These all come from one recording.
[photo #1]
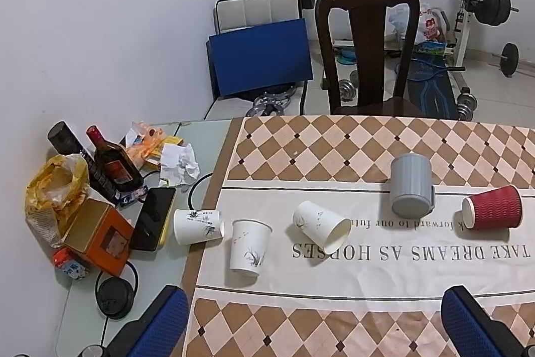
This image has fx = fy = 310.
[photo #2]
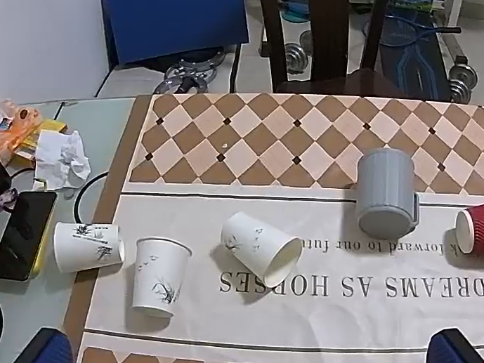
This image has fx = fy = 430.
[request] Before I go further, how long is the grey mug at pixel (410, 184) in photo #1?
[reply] 13.7 cm
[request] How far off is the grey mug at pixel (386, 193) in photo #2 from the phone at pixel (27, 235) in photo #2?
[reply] 56.1 cm
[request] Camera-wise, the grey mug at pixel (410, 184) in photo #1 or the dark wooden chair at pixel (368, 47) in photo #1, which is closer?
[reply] the grey mug
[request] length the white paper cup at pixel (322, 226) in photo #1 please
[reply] 11.3 cm
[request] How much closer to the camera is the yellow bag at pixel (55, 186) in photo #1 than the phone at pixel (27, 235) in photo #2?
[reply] 16.6 cm
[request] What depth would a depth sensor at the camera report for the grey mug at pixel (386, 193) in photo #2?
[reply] 57.7 cm
